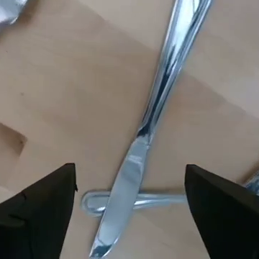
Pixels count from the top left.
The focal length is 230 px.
> how far the knife at pixel x=155, y=109 from gripper fingers
Report lengths in millimeters.
55
